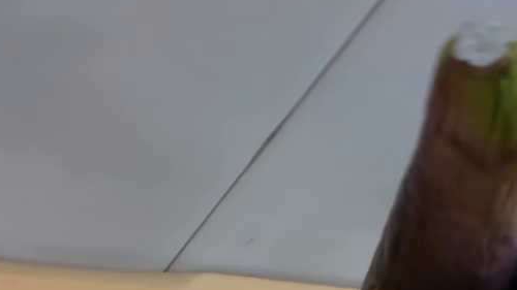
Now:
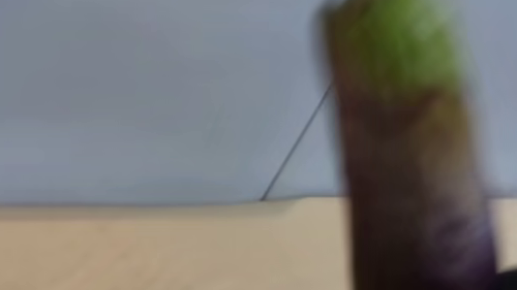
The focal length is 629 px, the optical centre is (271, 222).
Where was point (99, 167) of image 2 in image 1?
[15, 224]
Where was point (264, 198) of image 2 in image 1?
[167, 269]
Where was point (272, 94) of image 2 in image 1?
[185, 177]
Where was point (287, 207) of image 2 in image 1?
[189, 279]
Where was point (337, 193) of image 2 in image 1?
[235, 272]
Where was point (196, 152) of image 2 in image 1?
[110, 220]
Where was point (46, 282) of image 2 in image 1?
out of view
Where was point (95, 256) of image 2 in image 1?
out of view
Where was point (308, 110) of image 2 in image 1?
[216, 195]
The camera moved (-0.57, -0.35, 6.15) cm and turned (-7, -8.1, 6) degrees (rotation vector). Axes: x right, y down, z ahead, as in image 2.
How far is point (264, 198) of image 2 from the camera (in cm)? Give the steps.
In image 1: (167, 269)
Lens distortion: small
Corrected for the turn = (167, 269) rotated by (7, 8.1, -6) degrees = (258, 198)
Disparity in x = 258 - 264 = -6 px, too small to triangulate
Depth by eye: about 61.7 cm
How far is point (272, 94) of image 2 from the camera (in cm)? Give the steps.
In image 1: (185, 177)
Lens distortion: small
Corrected for the turn = (185, 177) rotated by (7, 8.1, -6) degrees = (265, 104)
Disparity in y = 104 - 94 = 10 px
Pixels from centre = 104 - 222 = -118 px
Depth = (focal length * move down - pixels from centre * move ahead) / disparity = (629 * (-0.35) - (-118) * 6.15) / 10 = (-220.15 - (-725.7)) / 10 = 505.55 / 10 = 50.6 cm
